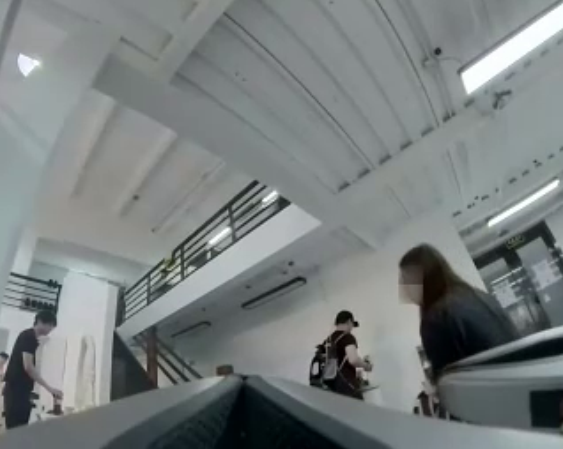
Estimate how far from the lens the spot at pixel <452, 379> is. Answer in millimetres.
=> Somewhere near 132 mm.
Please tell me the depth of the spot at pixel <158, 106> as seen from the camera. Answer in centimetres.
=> It's 140.9 cm away.
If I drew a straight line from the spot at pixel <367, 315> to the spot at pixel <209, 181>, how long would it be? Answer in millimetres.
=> About 3190 mm apart.
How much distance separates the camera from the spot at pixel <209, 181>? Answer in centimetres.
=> It's 434.9 cm away.
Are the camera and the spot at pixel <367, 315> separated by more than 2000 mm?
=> Yes.
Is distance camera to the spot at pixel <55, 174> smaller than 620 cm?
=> Yes.
